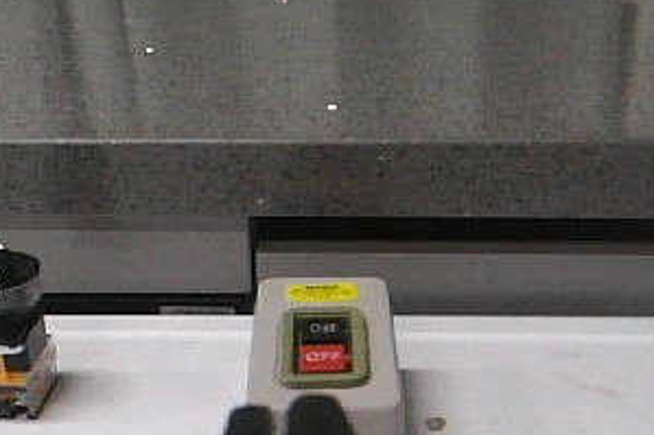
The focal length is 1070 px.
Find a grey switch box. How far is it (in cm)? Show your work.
Pixel: (324, 333)
Endpoints: (250, 386), (399, 386)
Size in pixels = 399 - 250 = 149 px
True size ≈ 5.4 cm
Distance from the camera = focal length × true size / size in pixels = 1070 × 5.4 / 149 = 38.8 cm
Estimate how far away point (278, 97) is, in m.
0.565
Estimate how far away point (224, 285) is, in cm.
55.1
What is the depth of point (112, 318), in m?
0.543
